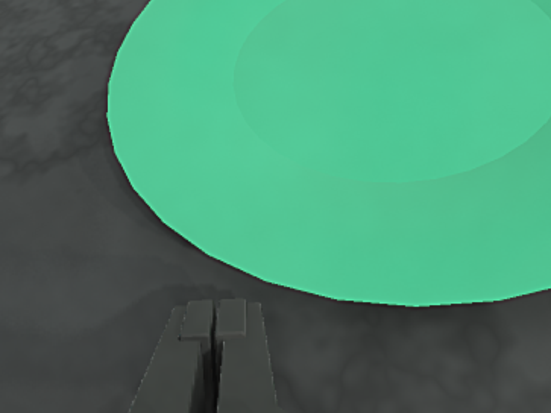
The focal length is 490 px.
What's the camera's distance to the spot at (46, 88)? In centimetres, please. Leave out the unit. 22.1
What's the distance to the spot at (374, 41) from the camera position? In centimetres, please. Leave out the unit. 19.5
Where along the depth axis is the spot at (433, 59), counting from the camera? In centimetres, please. Leave out the unit. 18.3
What is the direct line distance between the spot at (433, 59) and the plate at (404, 97)? In centimetres, please. Leave out the unit. 2.3
